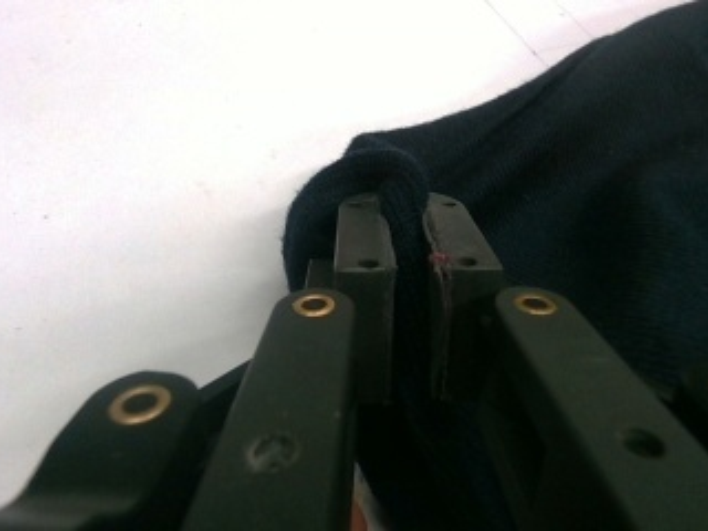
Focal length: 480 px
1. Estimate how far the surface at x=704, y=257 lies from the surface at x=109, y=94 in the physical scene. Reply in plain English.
From the surface at x=109, y=94 to the surface at x=704, y=257 it is 6.5 inches.
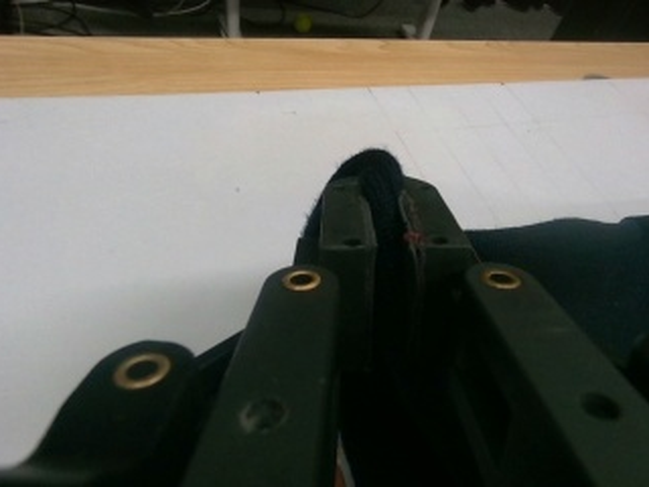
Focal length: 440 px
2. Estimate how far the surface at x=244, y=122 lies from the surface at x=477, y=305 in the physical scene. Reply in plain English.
From the surface at x=477, y=305 to the surface at x=244, y=122 it is 8.8 inches.
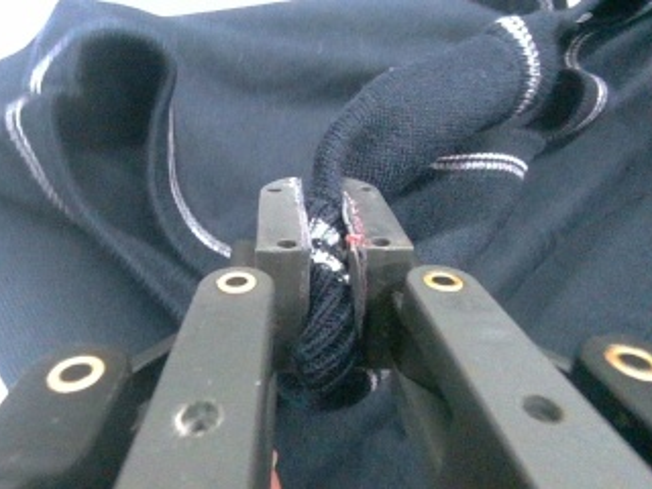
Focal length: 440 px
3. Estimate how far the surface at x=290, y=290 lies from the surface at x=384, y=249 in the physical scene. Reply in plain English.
From the surface at x=384, y=249 to the surface at x=290, y=290 it is 0.8 inches.
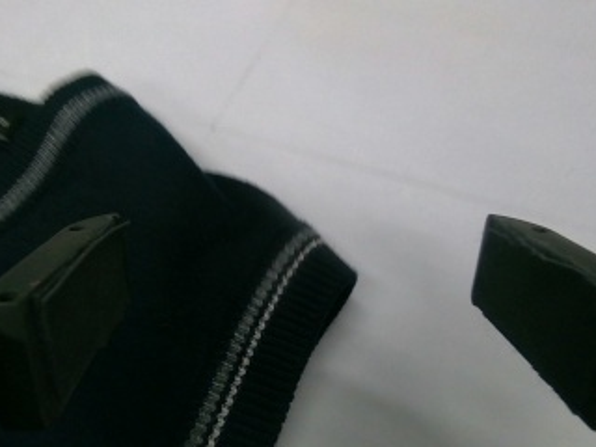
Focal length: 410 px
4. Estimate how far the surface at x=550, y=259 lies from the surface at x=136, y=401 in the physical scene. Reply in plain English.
From the surface at x=136, y=401 to the surface at x=550, y=259 it is 3.9 inches.
